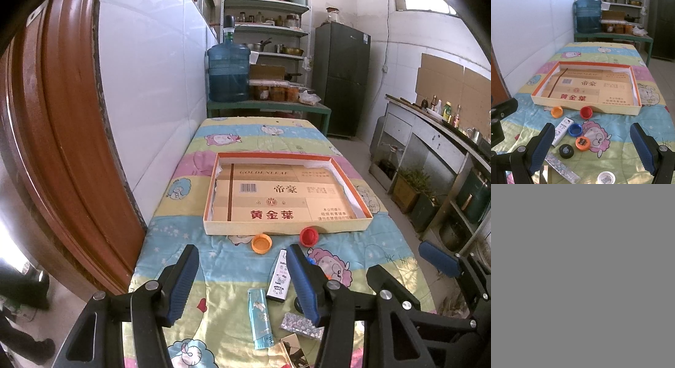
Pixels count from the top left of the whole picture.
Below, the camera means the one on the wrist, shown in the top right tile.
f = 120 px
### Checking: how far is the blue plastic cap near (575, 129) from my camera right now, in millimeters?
256 millimeters

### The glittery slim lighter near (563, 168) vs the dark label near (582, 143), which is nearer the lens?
the glittery slim lighter

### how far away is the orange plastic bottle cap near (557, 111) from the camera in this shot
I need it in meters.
0.295 meters

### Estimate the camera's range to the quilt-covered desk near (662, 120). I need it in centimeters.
26.9 centimeters

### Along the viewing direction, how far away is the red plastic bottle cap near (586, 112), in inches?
11.3 inches

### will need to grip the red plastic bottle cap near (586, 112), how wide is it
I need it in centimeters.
3.2 centimeters

